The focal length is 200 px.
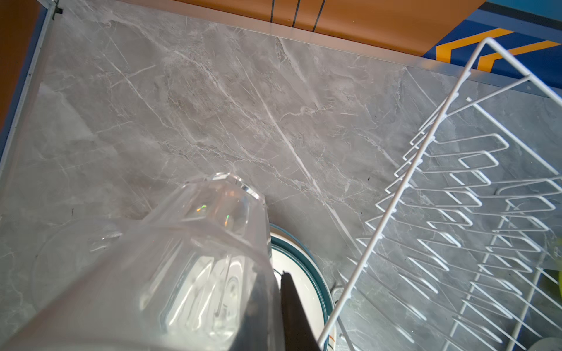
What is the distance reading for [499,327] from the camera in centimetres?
28.5

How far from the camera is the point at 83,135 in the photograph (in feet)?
0.85

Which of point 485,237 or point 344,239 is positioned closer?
point 344,239

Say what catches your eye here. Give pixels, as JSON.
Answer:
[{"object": "clear glass cup", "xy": [210, 243]}]

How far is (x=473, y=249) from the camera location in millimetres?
294

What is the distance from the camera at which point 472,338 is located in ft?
0.91

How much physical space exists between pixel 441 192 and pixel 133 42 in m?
0.50

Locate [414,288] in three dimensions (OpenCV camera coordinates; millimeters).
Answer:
(200, 155, 279)

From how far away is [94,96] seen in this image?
26.7 centimetres

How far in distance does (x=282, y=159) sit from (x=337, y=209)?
0.339 ft

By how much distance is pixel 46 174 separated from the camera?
0.817 feet

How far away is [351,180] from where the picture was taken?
0.29m

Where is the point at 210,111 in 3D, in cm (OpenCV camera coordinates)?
(-9.1, -8.1, 28.0)

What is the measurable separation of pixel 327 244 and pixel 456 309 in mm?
208

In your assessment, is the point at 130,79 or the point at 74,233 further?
the point at 130,79

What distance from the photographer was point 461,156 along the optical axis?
1.029ft

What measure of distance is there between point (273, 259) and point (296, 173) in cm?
11.2

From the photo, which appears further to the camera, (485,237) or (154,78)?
(485,237)
